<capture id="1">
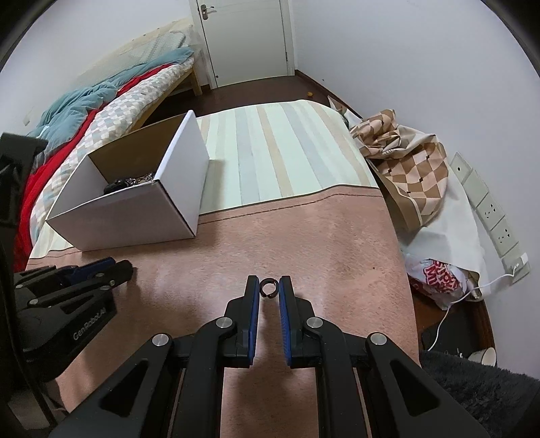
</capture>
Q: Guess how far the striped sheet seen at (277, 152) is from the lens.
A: Around 23.4 centimeters.
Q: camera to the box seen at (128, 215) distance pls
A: The box seen at (128, 215) sits about 14.2 centimeters away.
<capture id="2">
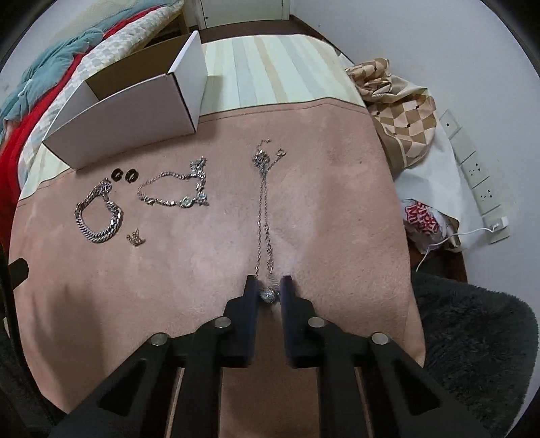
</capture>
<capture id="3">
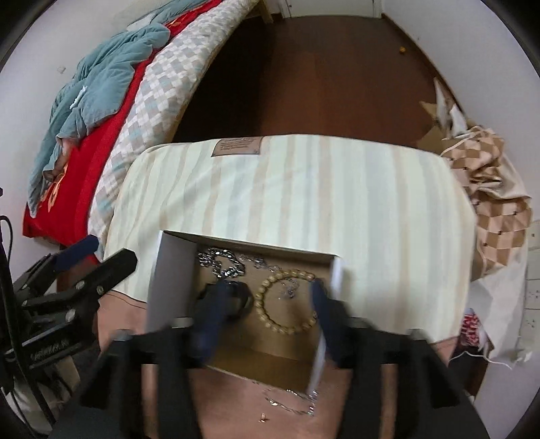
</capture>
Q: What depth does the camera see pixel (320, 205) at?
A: Roughly 23.3 centimeters from the viewpoint.
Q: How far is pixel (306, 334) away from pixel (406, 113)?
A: Looks like 99.0 centimeters.
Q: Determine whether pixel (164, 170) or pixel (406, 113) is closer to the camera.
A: Pixel (164, 170), by the look of it.
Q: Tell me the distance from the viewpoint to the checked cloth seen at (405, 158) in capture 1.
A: Looks like 52.0 centimeters.
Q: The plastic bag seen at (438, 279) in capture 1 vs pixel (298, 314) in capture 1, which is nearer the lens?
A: That would be pixel (298, 314) in capture 1.
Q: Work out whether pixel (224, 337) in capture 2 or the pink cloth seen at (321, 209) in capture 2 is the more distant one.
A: The pink cloth seen at (321, 209) in capture 2.
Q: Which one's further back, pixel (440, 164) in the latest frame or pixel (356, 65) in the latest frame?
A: Pixel (356, 65) in the latest frame lies farther out.
